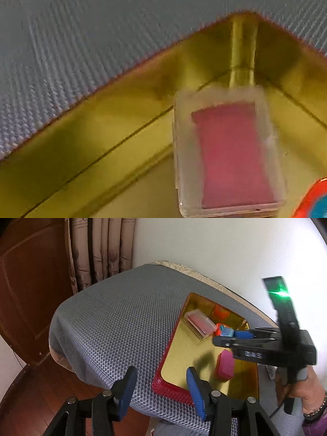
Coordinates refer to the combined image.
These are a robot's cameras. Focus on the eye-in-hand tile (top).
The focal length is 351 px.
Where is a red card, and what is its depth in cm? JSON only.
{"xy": [227, 159], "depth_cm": 17.3}
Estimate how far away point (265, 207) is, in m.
0.162
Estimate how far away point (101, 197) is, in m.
0.191
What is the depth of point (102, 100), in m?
0.158
